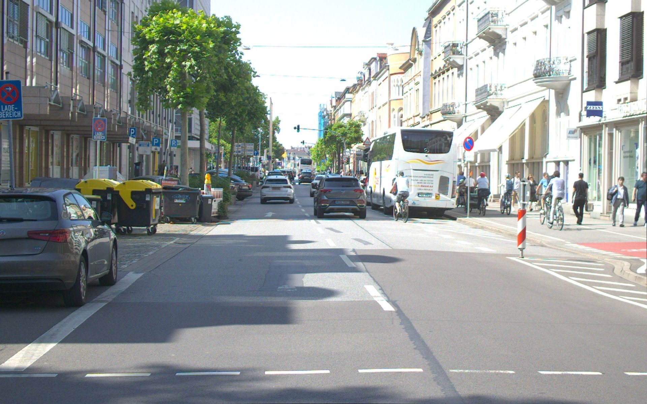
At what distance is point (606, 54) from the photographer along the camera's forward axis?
43.9 m

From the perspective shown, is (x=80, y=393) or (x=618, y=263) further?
(x=618, y=263)

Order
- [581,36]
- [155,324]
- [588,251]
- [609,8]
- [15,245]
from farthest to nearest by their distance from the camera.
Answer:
[581,36] → [609,8] → [588,251] → [15,245] → [155,324]

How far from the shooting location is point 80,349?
10.5 metres

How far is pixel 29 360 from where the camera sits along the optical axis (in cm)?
990

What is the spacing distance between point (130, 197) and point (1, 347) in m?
20.0

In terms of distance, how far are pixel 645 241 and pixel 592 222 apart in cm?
853

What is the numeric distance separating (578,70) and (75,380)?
4207 centimetres

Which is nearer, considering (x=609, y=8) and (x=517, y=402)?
(x=517, y=402)

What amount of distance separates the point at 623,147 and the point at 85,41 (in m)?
30.8

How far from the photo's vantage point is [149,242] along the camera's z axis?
2743 cm

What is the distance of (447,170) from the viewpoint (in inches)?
1757

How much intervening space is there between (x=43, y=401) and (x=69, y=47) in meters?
50.7

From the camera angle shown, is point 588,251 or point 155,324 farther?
point 588,251

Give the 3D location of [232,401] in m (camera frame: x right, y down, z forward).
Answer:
(-0.61, 1.39, 7.91)

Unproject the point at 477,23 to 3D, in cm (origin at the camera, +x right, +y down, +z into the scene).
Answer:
(1030, -1143, 7615)

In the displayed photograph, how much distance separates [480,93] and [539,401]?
68.6 metres

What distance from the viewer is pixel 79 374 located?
9122mm

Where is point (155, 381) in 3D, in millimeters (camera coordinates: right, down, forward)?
(-1267, 1393, 8829)

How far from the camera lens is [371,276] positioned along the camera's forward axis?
17875 mm

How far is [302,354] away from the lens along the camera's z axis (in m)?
10.2

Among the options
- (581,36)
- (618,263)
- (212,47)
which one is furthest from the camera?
(581,36)

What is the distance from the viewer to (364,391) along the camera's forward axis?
8.29m
